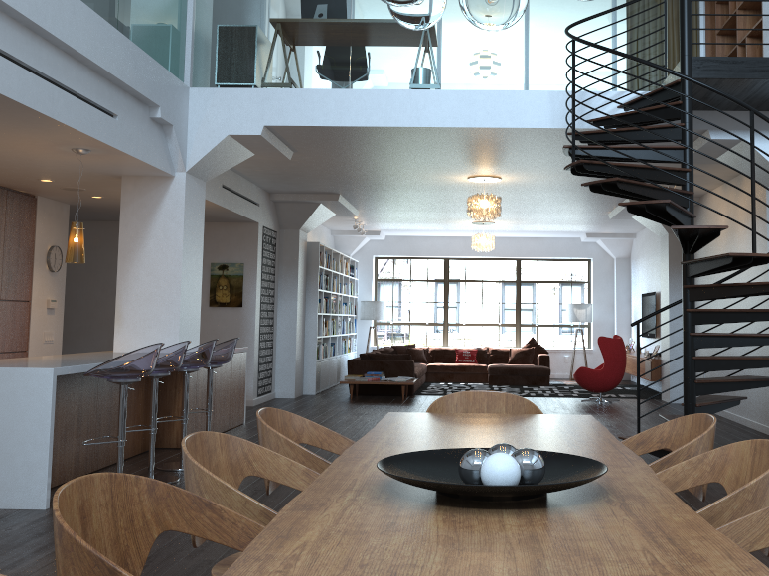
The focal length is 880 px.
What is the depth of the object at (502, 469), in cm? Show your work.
Opposite edges: (480, 470), (520, 469)
Physical span: about 9.8 cm
Apparent span = sqrt((520 - 480)^2 + (470 - 469)^2) = 40 px
Depth = focal length * physical span / apparent span = 880 * 9.8 / 40 = 215.6 cm
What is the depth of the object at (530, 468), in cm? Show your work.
Opposite edges: (528, 448), (528, 484)
Physical span: about 9.2 cm
Apparent span = 484 - 448 = 36 px
Depth = focal length * physical span / apparent span = 880 * 9.2 / 36 = 224.9 cm
